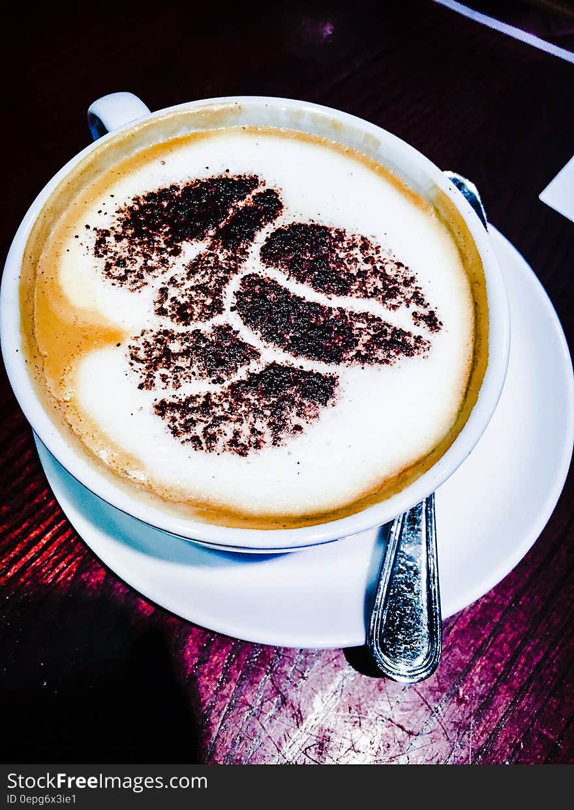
<question>Could a parallel gripper set to 0.051 m close around the cappuccino?</question>
<answer>No.</answer>
<question>how far away is the cappuccino from the camera in this shot</question>
<answer>0.171 m.</answer>
